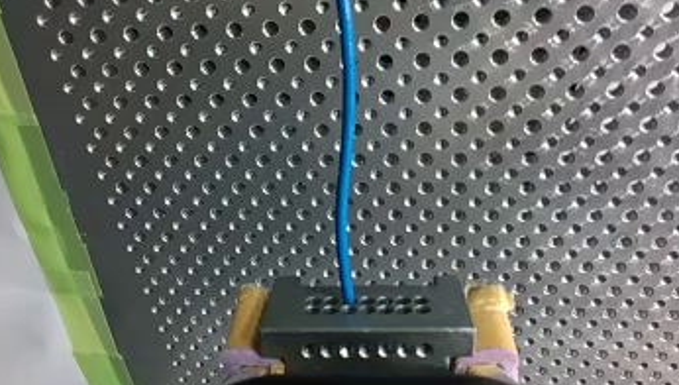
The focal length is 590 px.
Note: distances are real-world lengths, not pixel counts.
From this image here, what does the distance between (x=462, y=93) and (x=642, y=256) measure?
160 mm

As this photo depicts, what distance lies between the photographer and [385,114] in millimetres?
339

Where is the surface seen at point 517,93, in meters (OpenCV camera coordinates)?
(0.096, -0.054, 0.319)

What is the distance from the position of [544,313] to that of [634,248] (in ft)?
0.25

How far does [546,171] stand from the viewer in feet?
1.13

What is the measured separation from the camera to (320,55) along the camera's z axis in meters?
0.33

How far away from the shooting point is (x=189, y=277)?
1.427 ft

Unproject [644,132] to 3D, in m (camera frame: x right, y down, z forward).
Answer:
(0.167, -0.033, 0.319)

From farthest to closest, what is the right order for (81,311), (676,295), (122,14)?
(81,311) > (676,295) > (122,14)

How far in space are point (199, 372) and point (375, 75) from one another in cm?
30.4

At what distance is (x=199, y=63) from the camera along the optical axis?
34.1cm

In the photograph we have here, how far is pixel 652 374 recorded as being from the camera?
16.35 inches

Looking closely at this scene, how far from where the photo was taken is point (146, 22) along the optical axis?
0.33m

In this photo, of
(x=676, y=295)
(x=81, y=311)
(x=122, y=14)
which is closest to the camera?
(x=122, y=14)

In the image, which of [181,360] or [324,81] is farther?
[181,360]

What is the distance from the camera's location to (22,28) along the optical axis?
0.35 meters

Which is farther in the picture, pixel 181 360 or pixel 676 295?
pixel 181 360

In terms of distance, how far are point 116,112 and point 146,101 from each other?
22 mm

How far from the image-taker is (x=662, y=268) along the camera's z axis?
36.4 centimetres

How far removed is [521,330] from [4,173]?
1.216 ft

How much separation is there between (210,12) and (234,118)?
0.06 metres

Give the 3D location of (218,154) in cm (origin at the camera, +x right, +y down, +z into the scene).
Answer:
(-7.5, -2.4, 37.2)

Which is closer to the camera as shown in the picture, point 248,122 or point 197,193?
point 248,122
